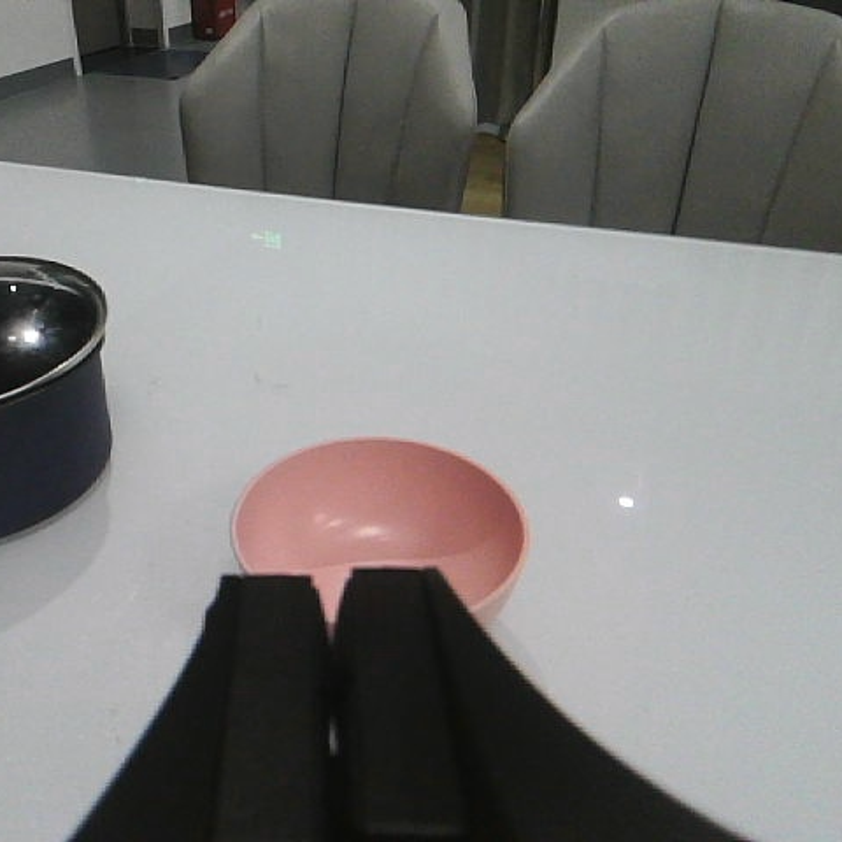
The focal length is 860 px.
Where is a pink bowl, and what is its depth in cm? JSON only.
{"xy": [348, 504], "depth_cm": 45.3}
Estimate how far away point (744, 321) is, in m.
0.690
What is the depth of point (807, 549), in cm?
45.9
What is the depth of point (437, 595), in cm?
10.2
